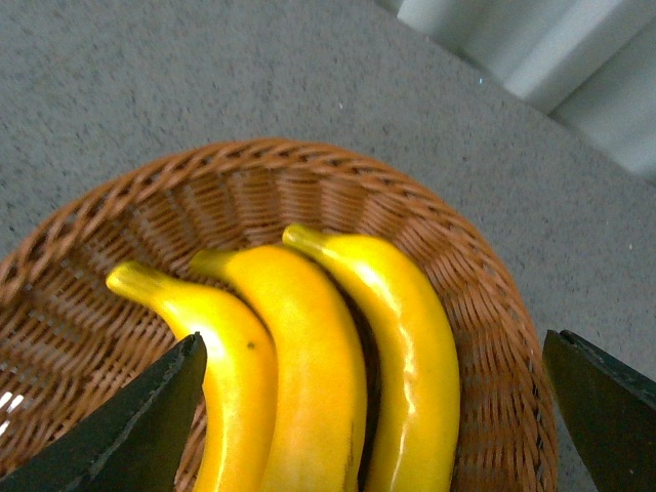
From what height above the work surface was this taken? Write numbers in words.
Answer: twenty-five centimetres
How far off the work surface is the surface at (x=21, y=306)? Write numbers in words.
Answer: six centimetres
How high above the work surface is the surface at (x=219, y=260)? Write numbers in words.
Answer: three centimetres
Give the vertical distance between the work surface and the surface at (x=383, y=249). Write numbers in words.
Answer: five centimetres
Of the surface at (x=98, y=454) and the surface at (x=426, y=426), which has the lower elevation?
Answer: the surface at (x=426, y=426)
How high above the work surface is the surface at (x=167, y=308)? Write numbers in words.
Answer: four centimetres
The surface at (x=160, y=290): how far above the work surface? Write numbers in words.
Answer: four centimetres
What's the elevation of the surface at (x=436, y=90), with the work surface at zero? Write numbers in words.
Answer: zero centimetres
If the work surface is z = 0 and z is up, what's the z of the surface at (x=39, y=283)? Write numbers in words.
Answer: six centimetres
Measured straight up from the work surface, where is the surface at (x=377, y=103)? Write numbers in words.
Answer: zero centimetres
